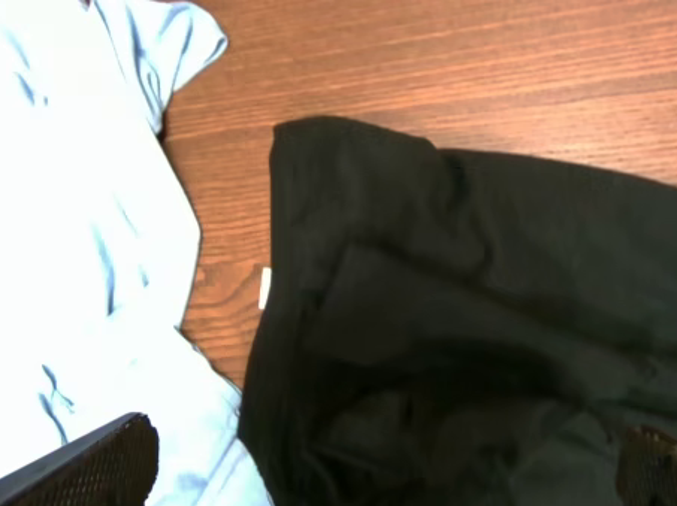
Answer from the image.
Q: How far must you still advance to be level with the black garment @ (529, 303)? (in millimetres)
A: 184
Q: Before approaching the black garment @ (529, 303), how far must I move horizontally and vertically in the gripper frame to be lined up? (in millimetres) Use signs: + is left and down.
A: (-84, 75)
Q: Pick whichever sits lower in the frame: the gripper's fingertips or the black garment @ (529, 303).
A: the gripper's fingertips
